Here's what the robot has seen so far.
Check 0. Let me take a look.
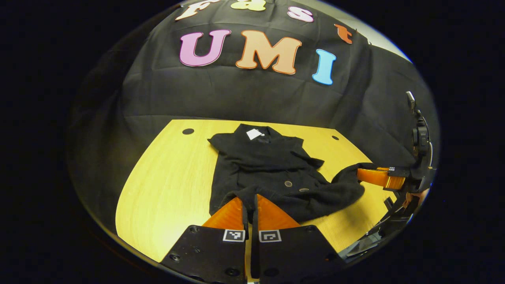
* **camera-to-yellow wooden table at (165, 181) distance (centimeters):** 25
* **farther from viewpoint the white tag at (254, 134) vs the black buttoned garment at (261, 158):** white tag
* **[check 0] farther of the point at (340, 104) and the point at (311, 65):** point at (340, 104)
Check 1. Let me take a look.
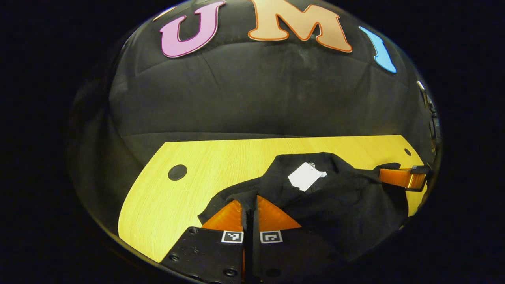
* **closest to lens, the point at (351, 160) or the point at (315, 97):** point at (351, 160)
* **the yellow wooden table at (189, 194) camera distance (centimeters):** 19
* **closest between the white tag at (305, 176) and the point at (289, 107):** white tag at (305, 176)
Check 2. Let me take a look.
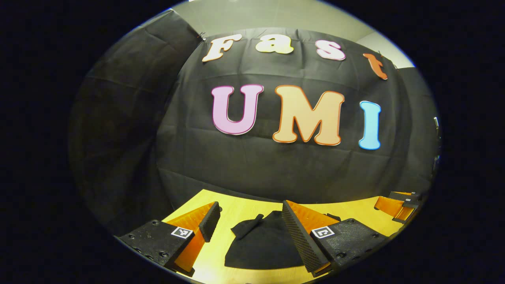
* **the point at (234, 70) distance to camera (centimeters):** 60
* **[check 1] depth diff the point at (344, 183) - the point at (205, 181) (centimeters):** -5
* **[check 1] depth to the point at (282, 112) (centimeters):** 36
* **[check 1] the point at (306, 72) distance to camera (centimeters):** 28
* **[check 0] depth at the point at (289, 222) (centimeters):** 8
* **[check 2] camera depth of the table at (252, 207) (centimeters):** 46
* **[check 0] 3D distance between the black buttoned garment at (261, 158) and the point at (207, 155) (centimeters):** 17
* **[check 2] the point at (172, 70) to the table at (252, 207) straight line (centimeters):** 105
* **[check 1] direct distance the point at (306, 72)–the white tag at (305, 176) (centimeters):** 31
